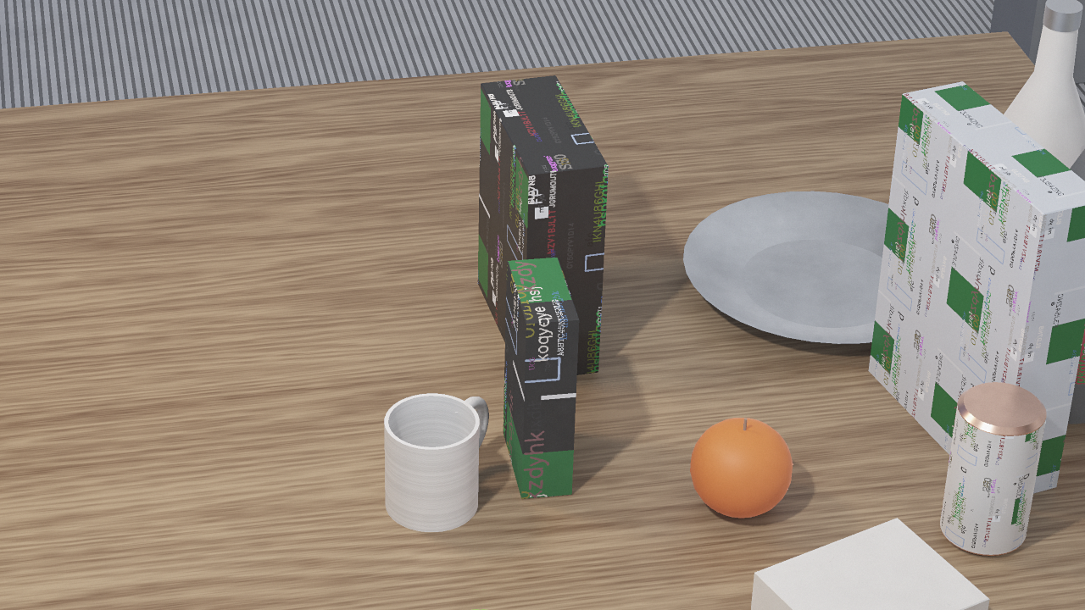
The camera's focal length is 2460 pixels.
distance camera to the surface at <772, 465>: 1.87 meters
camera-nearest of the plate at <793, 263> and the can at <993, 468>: The can
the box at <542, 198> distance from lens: 1.96 meters
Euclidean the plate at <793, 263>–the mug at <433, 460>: 0.50 meters
